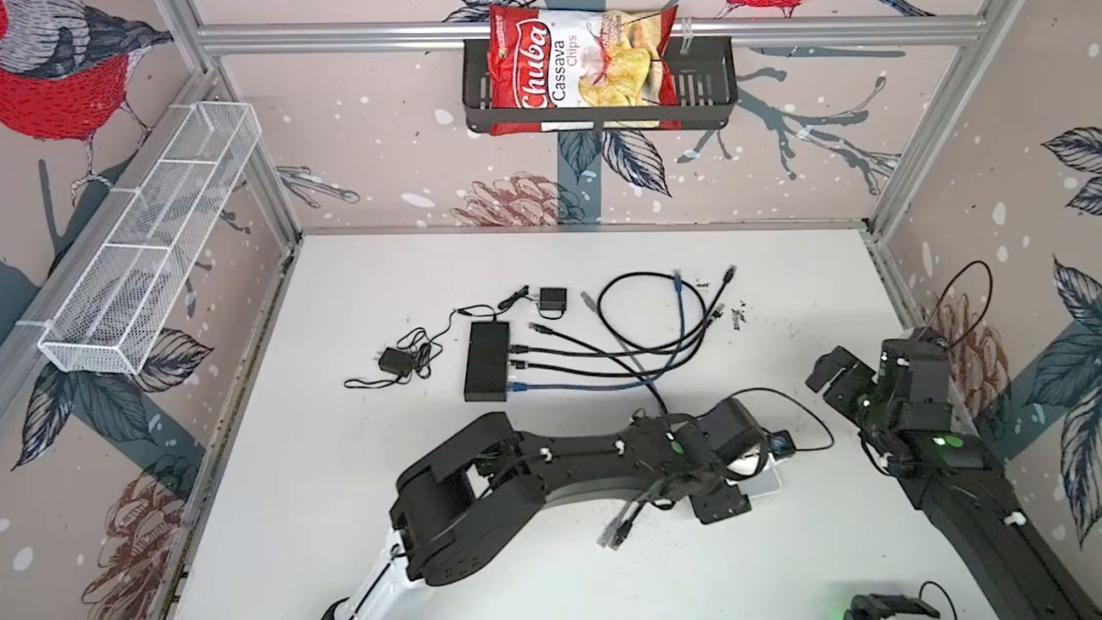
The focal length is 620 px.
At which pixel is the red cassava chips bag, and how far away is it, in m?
(536, 57), 0.907 m
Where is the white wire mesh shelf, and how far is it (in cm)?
(152, 236), 80.8 cm
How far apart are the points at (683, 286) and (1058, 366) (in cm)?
55.0
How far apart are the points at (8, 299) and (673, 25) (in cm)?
89.2
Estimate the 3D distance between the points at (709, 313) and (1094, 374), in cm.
51.9
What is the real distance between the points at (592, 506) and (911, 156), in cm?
86.8
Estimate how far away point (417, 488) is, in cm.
52.1
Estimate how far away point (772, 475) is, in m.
0.868
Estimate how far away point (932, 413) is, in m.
0.634
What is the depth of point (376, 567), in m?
0.571
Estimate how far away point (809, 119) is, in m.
1.129
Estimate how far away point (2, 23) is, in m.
0.652
